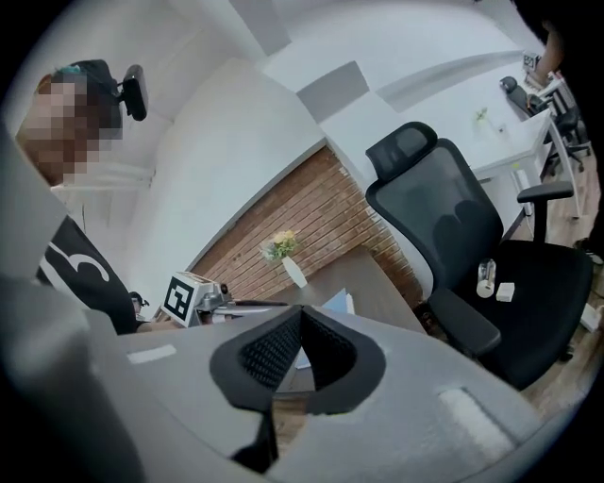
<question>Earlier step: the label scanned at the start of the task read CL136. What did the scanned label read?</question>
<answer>The scanned label read CL136.</answer>
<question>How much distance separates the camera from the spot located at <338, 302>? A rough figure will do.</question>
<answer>about 0.37m</answer>
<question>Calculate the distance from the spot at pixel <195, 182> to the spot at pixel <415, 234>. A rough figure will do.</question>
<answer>about 1.54m</answer>
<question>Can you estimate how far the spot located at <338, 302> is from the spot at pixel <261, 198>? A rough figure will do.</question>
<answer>about 0.89m</answer>
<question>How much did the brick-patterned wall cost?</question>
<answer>Can't tell from the photo</answer>
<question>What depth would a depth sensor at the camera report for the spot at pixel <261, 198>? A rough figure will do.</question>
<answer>about 1.02m</answer>
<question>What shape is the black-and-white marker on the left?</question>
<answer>Square</answer>
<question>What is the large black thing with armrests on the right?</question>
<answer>An office chair</answer>
